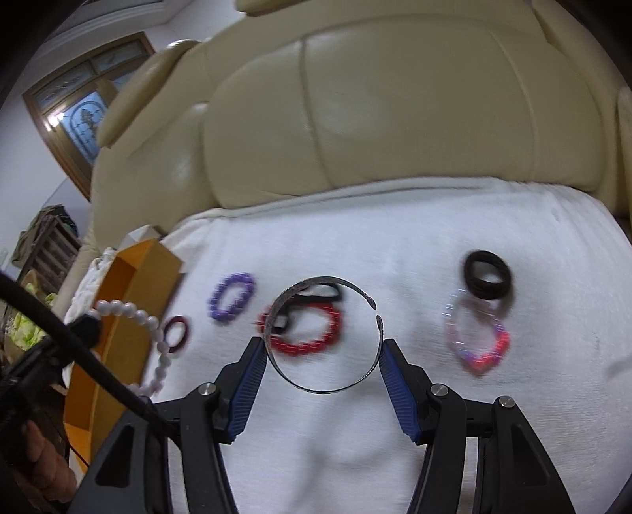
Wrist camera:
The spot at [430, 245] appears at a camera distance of 197 millimetres.
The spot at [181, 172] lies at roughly 398 millimetres from the camera.
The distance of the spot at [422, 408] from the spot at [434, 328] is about 101 millimetres.
